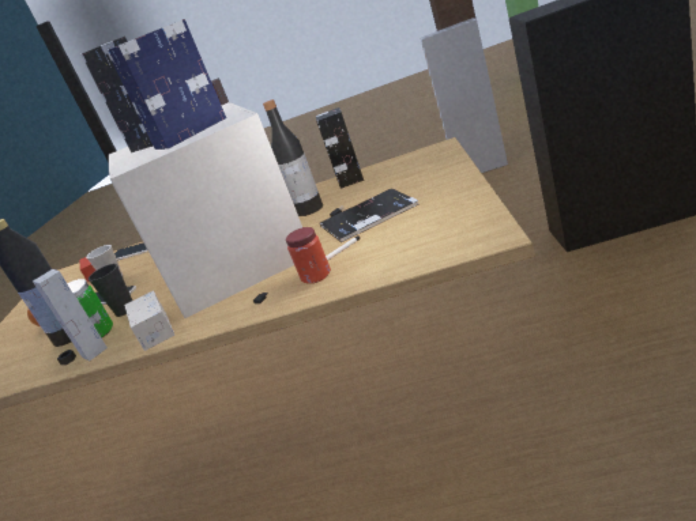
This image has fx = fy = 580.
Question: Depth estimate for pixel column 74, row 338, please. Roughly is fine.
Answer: Roughly 1.2 m from the viewpoint.

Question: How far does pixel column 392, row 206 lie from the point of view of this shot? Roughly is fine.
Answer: Close to 1.4 m.

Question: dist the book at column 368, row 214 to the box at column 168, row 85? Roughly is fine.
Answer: Just about 0.5 m.

